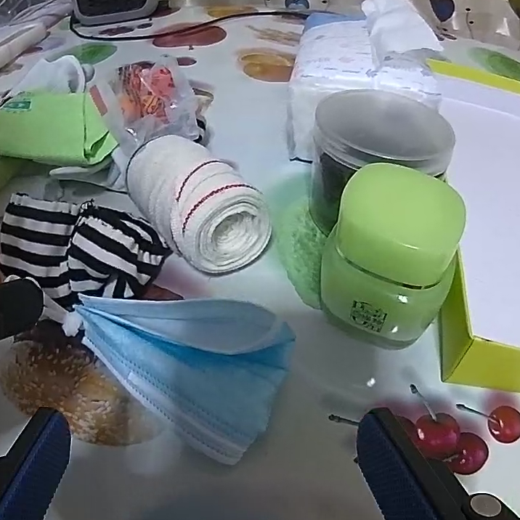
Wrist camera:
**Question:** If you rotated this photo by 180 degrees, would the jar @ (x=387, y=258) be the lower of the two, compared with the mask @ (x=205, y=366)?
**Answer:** yes

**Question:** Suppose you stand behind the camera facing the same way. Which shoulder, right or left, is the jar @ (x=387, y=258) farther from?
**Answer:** left

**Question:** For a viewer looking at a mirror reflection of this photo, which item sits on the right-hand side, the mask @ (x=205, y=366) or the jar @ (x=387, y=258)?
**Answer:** the mask

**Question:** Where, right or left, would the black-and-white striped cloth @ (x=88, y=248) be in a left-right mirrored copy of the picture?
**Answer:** right

